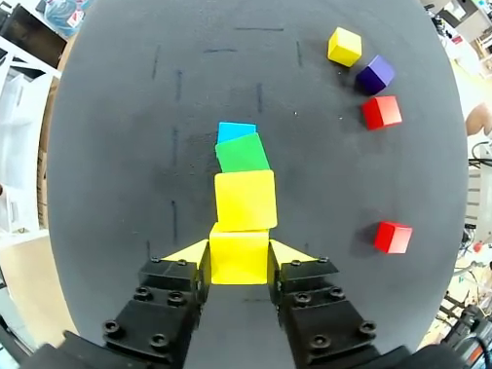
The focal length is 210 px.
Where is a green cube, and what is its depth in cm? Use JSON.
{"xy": [241, 155], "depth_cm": 13.4}
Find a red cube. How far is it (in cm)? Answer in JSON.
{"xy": [392, 236], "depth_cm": 15.6}
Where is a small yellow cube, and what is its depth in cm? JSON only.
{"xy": [239, 253], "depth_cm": 9.8}
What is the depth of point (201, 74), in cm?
19.9
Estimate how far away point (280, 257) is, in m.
0.08
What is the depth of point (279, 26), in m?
0.20
